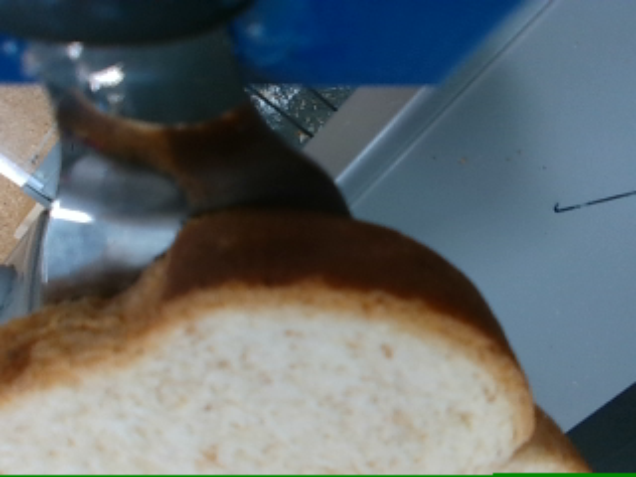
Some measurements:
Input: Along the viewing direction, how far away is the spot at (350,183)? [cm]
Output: around 19.4cm
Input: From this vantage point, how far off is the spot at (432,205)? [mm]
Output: around 199mm
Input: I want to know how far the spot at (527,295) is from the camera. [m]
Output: around 0.226m
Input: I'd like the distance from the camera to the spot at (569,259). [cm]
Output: around 22.0cm
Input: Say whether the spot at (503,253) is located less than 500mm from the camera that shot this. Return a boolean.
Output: true
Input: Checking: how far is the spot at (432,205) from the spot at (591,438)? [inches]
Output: around 6.2in
